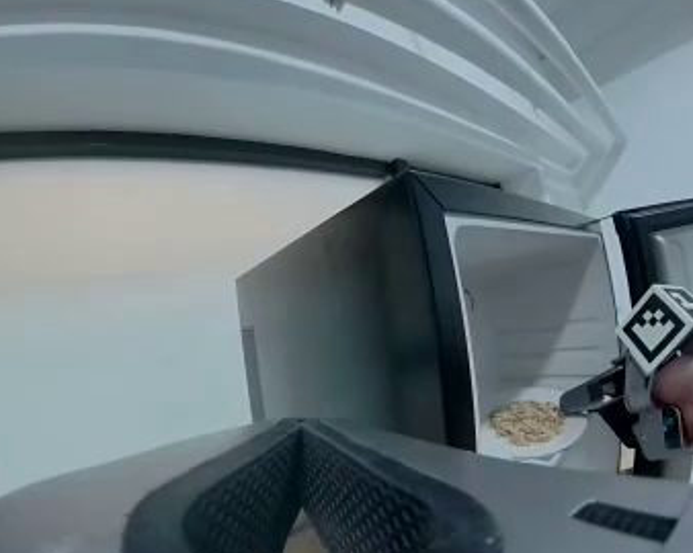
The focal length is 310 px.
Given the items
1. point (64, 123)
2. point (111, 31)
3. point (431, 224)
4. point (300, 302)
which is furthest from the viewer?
point (64, 123)

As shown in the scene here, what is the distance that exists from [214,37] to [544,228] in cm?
94.4

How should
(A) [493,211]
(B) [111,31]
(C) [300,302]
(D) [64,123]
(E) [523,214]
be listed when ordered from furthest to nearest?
(D) [64,123]
(B) [111,31]
(C) [300,302]
(E) [523,214]
(A) [493,211]

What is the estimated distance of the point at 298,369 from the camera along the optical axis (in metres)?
0.271

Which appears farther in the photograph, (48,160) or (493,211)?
(48,160)

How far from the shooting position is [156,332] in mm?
751

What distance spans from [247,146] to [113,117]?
449mm

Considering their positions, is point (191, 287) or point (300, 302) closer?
point (300, 302)

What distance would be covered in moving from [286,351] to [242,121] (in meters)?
0.871

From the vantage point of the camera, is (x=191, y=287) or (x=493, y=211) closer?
(x=493, y=211)

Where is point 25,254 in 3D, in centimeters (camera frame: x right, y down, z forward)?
(-86.4, -5.6, 57.5)

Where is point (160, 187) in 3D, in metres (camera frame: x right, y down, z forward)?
(-0.567, -0.280, 0.828)

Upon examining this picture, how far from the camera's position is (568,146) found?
193.2 cm

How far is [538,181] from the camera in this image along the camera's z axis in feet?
5.773

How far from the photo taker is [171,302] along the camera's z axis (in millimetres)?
790

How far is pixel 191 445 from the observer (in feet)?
0.273

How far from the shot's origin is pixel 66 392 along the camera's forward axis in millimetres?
584

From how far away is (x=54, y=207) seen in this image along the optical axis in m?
0.635

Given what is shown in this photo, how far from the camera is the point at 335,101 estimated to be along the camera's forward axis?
907 mm

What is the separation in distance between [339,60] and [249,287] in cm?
94.7

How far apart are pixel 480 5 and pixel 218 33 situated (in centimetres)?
84.9

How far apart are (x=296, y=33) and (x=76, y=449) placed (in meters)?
1.375

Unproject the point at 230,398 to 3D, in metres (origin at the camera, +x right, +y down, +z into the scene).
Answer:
(-0.330, 0.363, 0.831)
